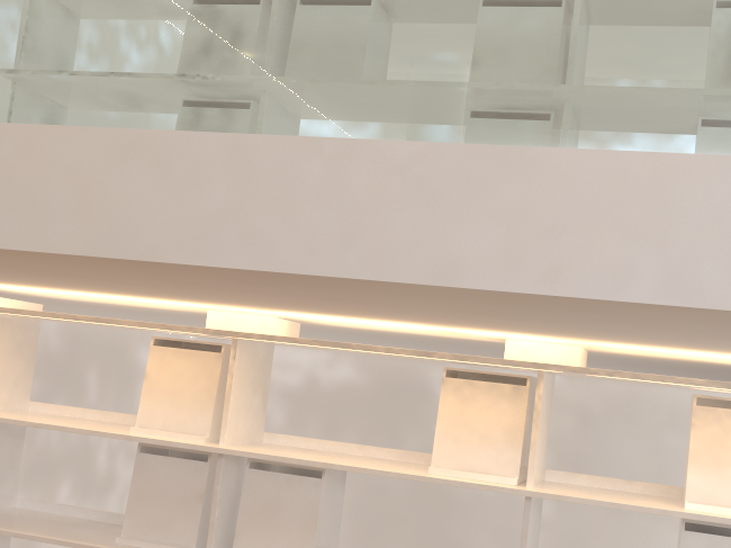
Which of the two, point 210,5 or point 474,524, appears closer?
point 210,5

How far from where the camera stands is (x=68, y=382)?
596cm

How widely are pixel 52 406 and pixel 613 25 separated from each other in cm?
248

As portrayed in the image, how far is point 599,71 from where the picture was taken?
160cm

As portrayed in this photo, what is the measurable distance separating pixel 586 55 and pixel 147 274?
0.91 meters

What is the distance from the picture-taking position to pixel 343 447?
10.2 feet

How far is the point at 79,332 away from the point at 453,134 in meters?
4.80

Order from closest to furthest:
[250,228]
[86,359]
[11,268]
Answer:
[250,228] < [11,268] < [86,359]

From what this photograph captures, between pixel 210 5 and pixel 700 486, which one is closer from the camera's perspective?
pixel 210 5

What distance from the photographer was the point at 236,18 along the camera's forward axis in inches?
70.7

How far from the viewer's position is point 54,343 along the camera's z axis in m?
5.80

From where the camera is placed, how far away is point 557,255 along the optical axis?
4.82ft

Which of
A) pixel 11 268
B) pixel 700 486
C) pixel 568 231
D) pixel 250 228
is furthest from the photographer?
pixel 700 486

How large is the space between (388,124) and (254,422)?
1.63m

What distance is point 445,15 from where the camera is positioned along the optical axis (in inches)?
66.3

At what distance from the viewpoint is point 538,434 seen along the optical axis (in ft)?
8.70

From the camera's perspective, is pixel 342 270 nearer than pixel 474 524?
Yes

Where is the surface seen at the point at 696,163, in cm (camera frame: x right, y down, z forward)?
(48, -16, 143)

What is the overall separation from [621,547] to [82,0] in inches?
218

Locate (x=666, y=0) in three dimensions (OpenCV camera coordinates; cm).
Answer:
(48, -43, 158)

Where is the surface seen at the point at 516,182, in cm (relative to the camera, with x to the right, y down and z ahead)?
(23, -14, 150)

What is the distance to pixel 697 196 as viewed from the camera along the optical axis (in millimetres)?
1424

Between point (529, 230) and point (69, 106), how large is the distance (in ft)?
3.00
